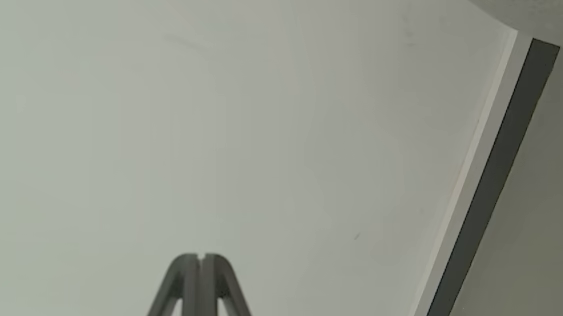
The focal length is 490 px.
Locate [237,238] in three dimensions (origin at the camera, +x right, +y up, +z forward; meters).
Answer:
(-0.065, -0.116, 0.698)

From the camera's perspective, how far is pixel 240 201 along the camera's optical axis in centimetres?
68.0

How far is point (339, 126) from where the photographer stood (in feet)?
2.208

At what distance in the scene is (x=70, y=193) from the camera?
24.79 inches

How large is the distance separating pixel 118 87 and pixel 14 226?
0.248m

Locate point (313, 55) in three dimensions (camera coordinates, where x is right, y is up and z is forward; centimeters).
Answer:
(3.5, 12.3, 63.6)

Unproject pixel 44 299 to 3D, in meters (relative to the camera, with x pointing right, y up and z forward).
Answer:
(-0.359, -0.211, 0.673)

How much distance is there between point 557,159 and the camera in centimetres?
69.5

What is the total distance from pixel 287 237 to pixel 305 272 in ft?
0.227

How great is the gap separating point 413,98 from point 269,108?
0.188 meters

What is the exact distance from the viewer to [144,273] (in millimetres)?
689

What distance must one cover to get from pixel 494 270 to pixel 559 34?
1.740 ft

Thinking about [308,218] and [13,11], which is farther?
[308,218]

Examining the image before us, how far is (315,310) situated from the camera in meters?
0.764

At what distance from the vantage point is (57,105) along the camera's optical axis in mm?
593

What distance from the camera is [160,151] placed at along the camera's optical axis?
0.636 m

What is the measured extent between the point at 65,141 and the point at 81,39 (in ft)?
0.422

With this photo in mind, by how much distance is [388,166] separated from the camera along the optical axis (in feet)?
2.314

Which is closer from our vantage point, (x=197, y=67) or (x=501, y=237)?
(x=197, y=67)

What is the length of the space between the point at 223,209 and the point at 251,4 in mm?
264
